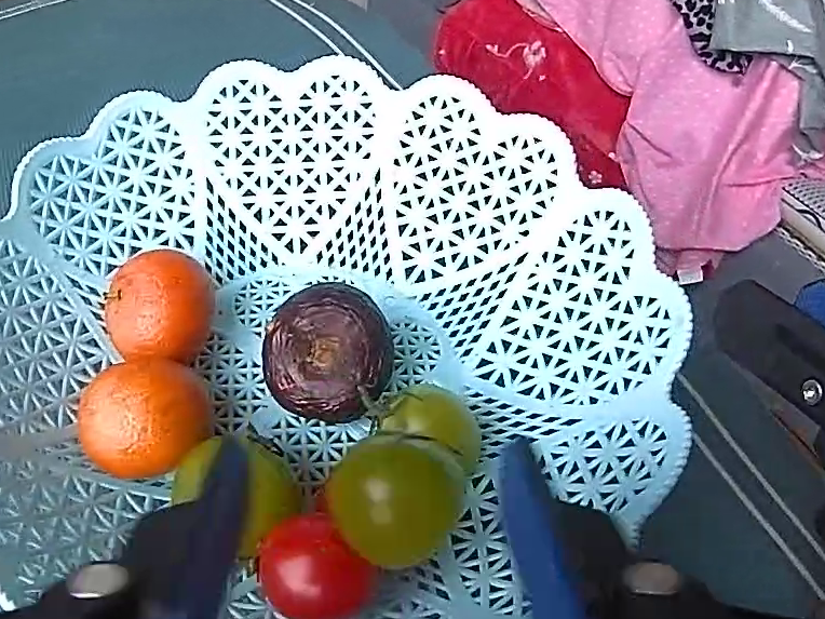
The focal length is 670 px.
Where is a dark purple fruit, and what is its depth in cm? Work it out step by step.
Position in the image: (326, 352)
Opposite edges: (328, 282), (328, 424)
Span in pixels = 424 - 282 = 142 px
Real span ~ 4.2 cm
Distance = focal length * real span / span in pixels = 670 * 4.2 / 142 = 19.8 cm
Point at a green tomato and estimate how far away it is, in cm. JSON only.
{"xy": [396, 501], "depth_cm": 13.9}
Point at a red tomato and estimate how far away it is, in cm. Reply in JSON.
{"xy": [315, 569], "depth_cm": 14.0}
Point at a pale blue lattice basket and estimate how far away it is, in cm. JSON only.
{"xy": [378, 98], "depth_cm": 24.6}
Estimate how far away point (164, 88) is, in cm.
34.2
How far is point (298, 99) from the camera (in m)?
0.25
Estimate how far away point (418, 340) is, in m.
0.23
